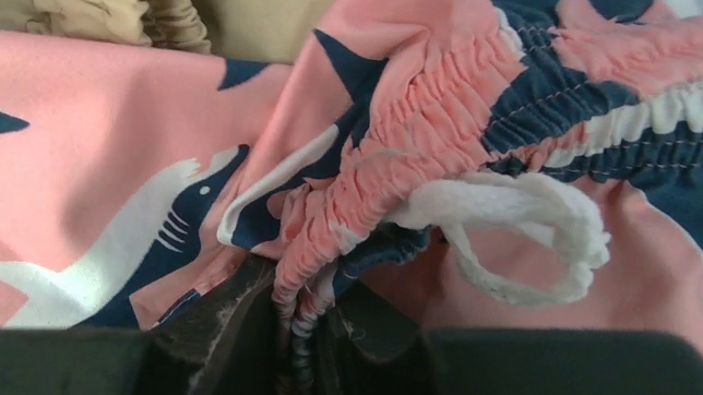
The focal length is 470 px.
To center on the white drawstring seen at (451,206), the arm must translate right.
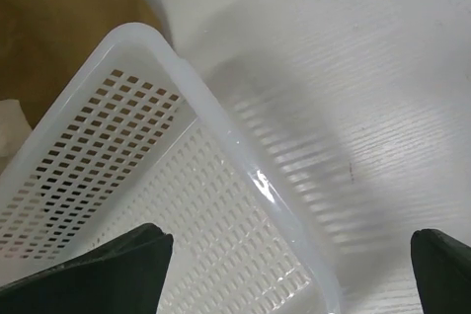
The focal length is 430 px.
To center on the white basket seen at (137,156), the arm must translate left.
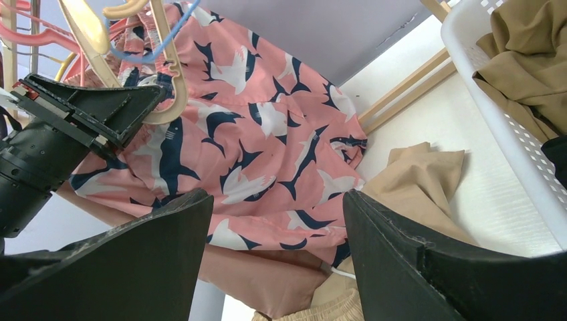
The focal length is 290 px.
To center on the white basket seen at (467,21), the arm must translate right.
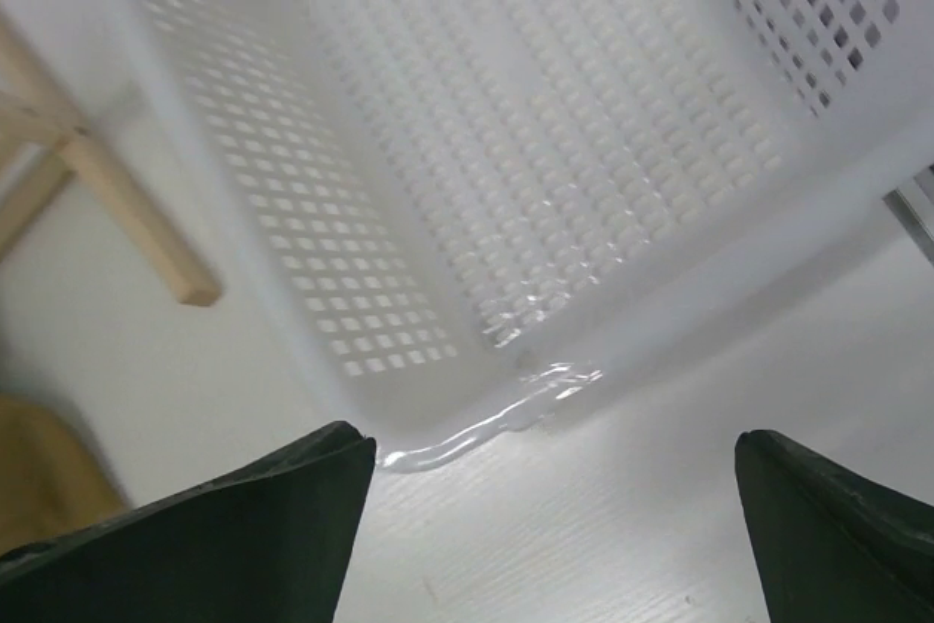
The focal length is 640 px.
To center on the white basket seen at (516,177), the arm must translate left.
